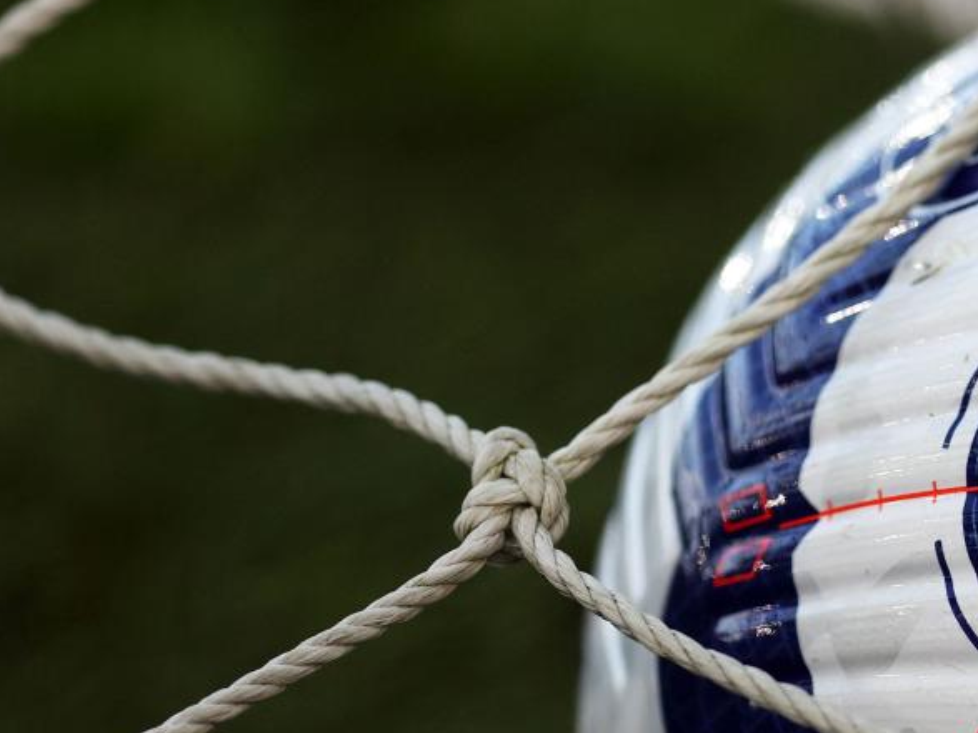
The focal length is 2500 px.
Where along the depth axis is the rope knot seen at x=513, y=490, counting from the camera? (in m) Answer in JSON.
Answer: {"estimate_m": 0.326}
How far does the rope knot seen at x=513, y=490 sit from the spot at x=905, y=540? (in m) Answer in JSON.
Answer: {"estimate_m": 0.051}
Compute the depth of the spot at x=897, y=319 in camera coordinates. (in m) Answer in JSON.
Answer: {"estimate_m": 0.338}
